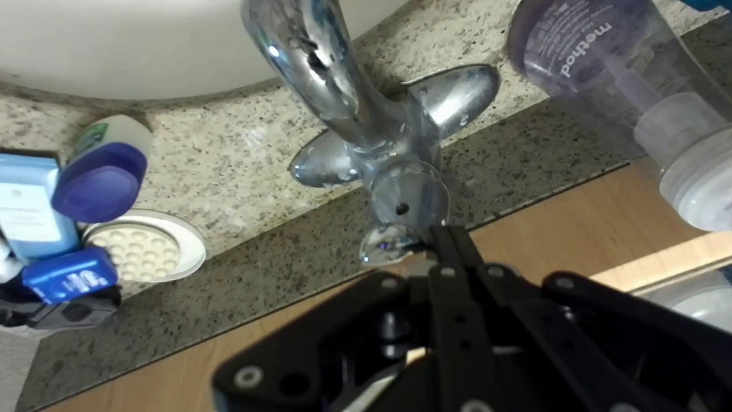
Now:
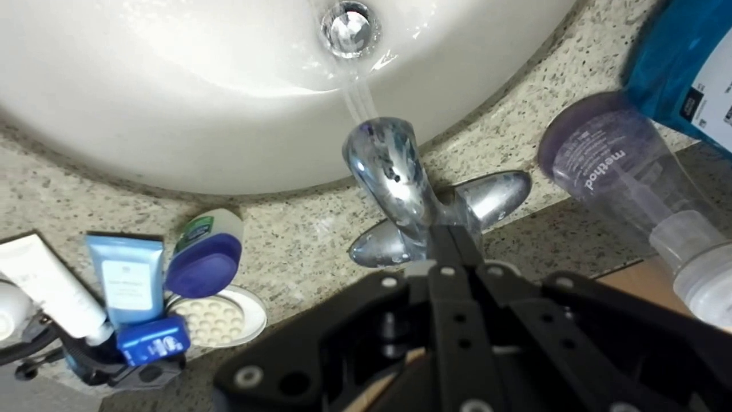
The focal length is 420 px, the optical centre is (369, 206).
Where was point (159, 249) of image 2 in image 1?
[53, 168]
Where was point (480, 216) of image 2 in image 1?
[439, 122]
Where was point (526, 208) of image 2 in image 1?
[494, 114]
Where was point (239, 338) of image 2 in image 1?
[178, 272]
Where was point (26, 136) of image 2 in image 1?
out of view
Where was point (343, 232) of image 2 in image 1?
[280, 145]
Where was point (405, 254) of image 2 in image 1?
[352, 169]
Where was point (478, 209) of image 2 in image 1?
[436, 114]
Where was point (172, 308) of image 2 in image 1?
[89, 238]
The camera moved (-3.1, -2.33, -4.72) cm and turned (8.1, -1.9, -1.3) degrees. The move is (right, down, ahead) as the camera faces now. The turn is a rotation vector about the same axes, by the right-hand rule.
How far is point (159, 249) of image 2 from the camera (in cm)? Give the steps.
Same point in image 1: (53, 168)
Lens distortion: small
Corrected for the turn = (53, 168) rotated by (-8.1, 1.9, 1.3) degrees = (76, 221)
Parallax in x = 76 - 159 = -83 px
Pixels from centre = 76 - 369 = -293 px
Depth = (focal length × move right - pixels from centre × move ahead) / parallax = (420 × (-3.1) - (-293) × (-4.72)) / (-83) = (-1302 - 1382.96) / (-83) = -2684.96 / (-83) = 32.3 cm
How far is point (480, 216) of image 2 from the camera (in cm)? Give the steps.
Same point in image 1: (439, 122)
Lens distortion: small
Corrected for the turn = (439, 122) rotated by (-8.1, 1.9, 1.3) degrees = (453, 184)
Parallax in y = 184 - 216 = -32 px
Pixels from centre = 184 - 206 = -22 px
Depth = (focal length × move down - pixels from centre × move ahead) / parallax = (420 × (-2.33) - (-22) × (-4.72)) / (-32) = (-978.6 - 103.84) / (-32) = -1082.44 / (-32) = 33.8 cm
